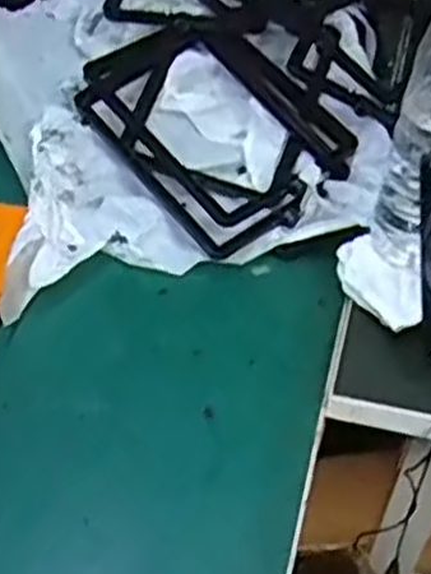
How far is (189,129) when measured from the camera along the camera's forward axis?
637 mm

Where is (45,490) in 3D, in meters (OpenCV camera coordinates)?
(-0.093, 0.111, 0.455)

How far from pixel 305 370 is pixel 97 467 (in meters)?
0.141

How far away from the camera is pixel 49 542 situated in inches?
17.01

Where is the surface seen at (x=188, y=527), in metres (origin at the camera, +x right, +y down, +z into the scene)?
(-0.014, 0.128, 0.447)

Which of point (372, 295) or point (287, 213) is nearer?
point (372, 295)

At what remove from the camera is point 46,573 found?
0.421 meters

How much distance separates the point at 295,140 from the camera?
0.625 meters

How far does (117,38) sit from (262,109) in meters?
0.123

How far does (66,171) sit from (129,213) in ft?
0.179

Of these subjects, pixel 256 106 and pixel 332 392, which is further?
pixel 256 106

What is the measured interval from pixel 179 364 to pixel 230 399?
0.041m

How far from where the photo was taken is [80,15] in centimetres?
69.8

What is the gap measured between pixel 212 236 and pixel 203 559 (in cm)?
22.4

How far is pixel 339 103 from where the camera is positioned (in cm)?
62.6

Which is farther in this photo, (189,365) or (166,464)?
(189,365)

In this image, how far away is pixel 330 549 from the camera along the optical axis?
109.0cm

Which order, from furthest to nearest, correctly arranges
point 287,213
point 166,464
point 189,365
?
point 287,213
point 189,365
point 166,464

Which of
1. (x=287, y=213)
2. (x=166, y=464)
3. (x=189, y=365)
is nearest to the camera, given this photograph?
(x=166, y=464)

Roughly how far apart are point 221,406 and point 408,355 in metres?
0.112

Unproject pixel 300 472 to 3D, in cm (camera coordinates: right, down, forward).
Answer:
(4.7, 10.3, 47.4)

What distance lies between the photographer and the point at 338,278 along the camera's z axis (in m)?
0.558

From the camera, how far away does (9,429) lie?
482 millimetres
